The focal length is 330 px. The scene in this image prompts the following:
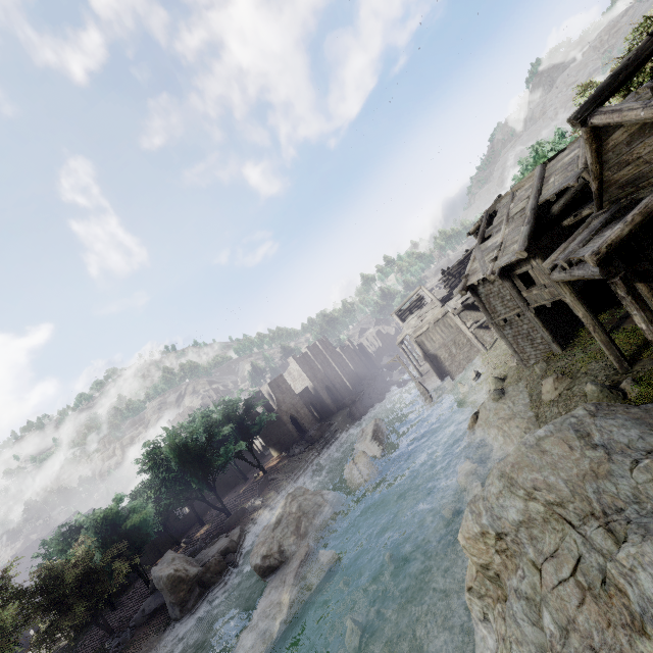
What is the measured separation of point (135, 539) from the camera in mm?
27688

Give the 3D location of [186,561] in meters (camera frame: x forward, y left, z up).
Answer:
(25.75, 11.06, -18.55)

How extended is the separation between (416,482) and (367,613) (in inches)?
334

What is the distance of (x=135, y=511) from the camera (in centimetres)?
2812

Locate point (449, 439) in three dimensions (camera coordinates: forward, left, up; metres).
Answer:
(22.53, -8.48, -7.78)

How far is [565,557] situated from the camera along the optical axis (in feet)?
21.8

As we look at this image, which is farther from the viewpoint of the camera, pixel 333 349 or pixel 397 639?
pixel 333 349

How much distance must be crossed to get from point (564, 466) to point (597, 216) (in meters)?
9.19

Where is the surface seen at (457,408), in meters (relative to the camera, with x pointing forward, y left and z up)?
(26.02, -10.45, -6.54)

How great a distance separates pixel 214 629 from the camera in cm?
1995

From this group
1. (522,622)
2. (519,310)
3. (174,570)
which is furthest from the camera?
(174,570)

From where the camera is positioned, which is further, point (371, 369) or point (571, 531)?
point (371, 369)

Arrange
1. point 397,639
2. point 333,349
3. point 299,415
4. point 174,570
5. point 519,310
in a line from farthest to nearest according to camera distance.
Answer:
point 333,349 → point 299,415 → point 174,570 → point 519,310 → point 397,639

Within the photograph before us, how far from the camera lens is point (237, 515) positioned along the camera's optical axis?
34031 millimetres

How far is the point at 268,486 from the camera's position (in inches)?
1533

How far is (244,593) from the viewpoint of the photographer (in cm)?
2225

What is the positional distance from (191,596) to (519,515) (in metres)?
24.8

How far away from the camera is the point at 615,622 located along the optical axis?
5.32 metres

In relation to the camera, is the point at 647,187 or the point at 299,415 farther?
the point at 299,415

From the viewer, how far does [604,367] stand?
13.8 metres

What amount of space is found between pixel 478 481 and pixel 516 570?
25.8 ft

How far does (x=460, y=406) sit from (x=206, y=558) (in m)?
24.2

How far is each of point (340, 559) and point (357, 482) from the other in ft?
31.4
